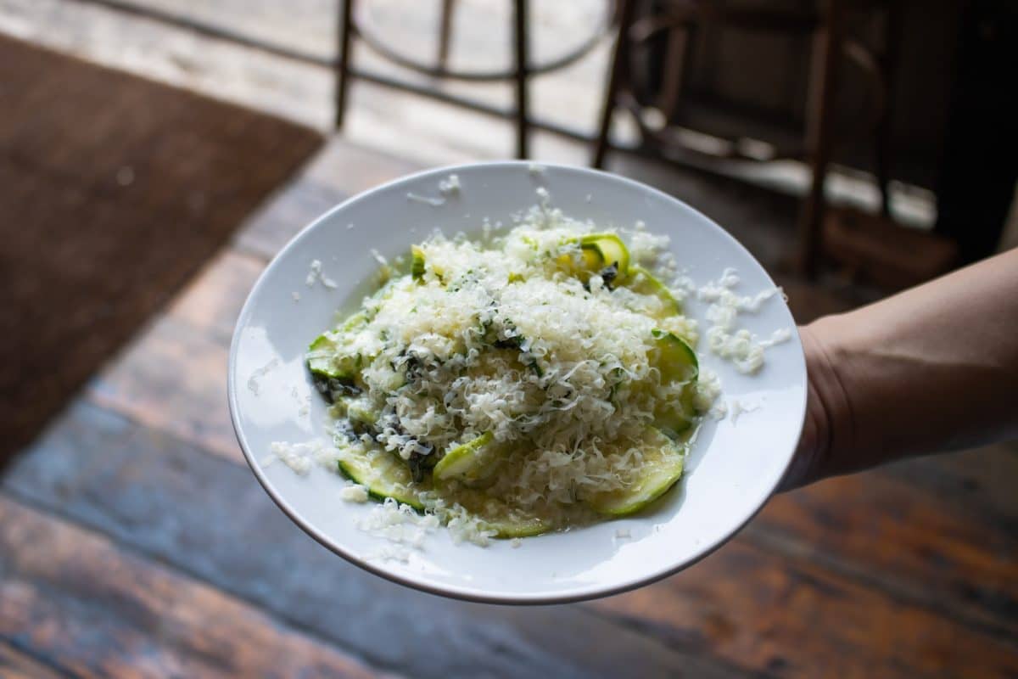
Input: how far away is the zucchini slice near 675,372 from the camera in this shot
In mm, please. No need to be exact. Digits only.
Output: 640
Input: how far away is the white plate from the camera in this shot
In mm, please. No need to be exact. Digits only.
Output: 587
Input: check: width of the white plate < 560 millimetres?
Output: yep
